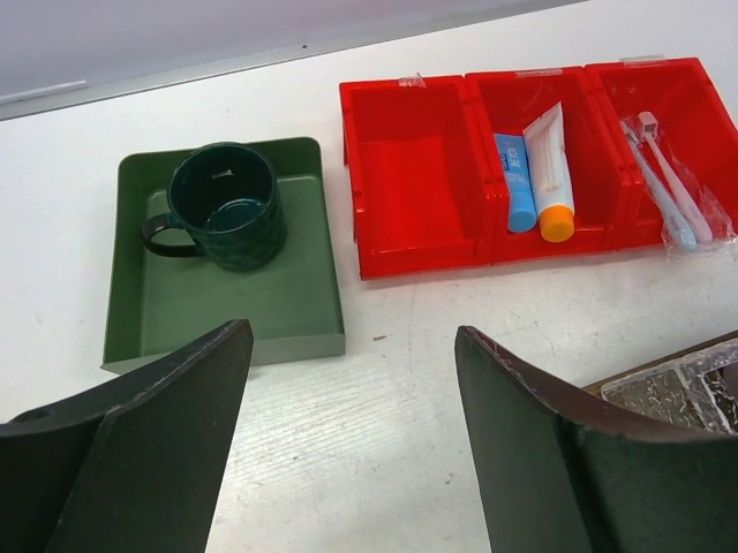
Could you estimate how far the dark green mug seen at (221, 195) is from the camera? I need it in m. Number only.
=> 0.429
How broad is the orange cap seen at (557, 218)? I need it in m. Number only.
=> 0.027
